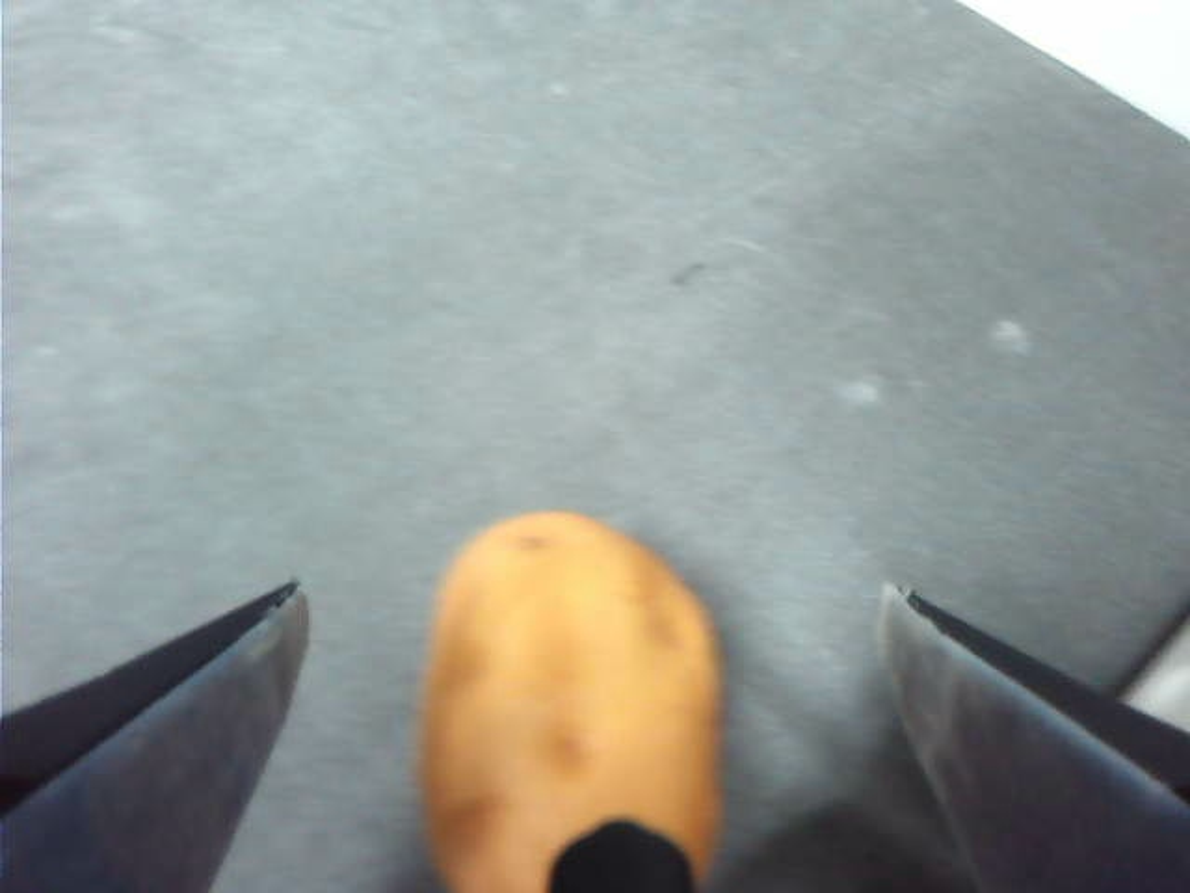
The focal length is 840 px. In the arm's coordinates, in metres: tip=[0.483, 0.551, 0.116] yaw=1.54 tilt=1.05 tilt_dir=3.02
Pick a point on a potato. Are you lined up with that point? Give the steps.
Potato: pixel (568, 698)
Going straight down, the gripper lands at: (582, 677)
Gap right in the picture ≈ -0.002 m
Gap up in the picture ≈ -0.003 m
Picture right, in the arm's axes = (cos(yaw), sin(yaw)) = (cos(1.54), sin(1.54)) = (0.031, 1.000)
Picture up, in the arm's axes = (-sin(yaw), cos(yaw)) = (-1.000, 0.031)
Move = gap right × picture right + gap up × picture up = -0.002 × (0.031, 1.000) + (-0.003) × (-1.000, 0.031) = (0.003, -0.002) m
New position = tip + move = (0.483, 0.551) + (0.003, -0.002) = (0.486, 0.549) m
Distance to move = √(0.003² + (-0.002)²) = 0.004 m
Lined up (within 0.02 m)? 0.004 < 0.02, so yes
